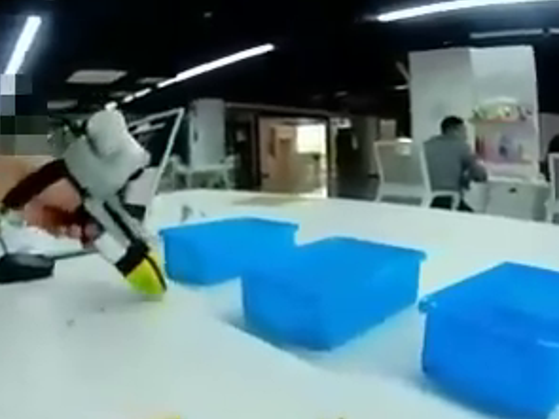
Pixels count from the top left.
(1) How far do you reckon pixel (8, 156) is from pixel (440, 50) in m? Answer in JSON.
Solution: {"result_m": 5.23}
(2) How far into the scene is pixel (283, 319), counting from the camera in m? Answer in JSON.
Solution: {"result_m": 0.33}
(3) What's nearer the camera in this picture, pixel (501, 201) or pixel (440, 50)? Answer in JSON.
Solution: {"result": "pixel (501, 201)"}
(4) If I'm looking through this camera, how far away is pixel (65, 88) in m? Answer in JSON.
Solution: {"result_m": 4.91}
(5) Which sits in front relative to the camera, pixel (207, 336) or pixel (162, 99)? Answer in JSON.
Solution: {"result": "pixel (207, 336)"}
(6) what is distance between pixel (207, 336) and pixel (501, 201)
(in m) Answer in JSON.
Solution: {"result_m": 2.96}
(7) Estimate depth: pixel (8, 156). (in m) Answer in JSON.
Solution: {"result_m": 0.32}
